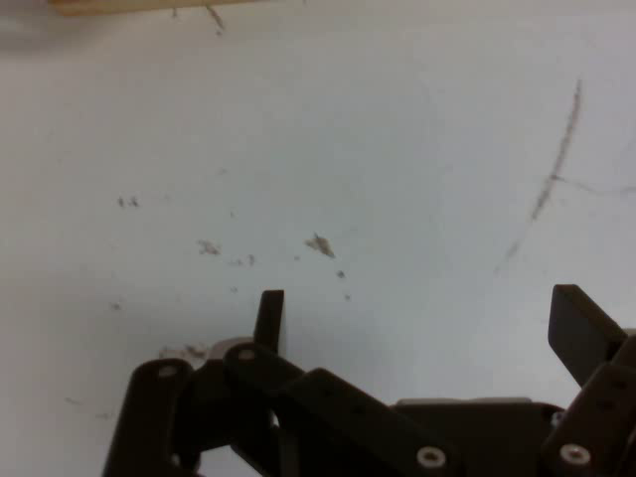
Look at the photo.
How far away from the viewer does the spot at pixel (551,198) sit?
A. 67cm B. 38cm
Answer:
B
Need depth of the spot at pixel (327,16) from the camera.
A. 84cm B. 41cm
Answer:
B
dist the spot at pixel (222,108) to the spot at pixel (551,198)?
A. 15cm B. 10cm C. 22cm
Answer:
C
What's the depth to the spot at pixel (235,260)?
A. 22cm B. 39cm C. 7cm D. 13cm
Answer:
B
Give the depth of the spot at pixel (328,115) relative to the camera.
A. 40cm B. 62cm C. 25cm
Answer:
A
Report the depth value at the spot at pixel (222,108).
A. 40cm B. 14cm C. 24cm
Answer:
A
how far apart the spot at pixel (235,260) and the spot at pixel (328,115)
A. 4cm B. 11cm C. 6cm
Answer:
B
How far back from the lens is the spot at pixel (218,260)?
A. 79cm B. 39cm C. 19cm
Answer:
B
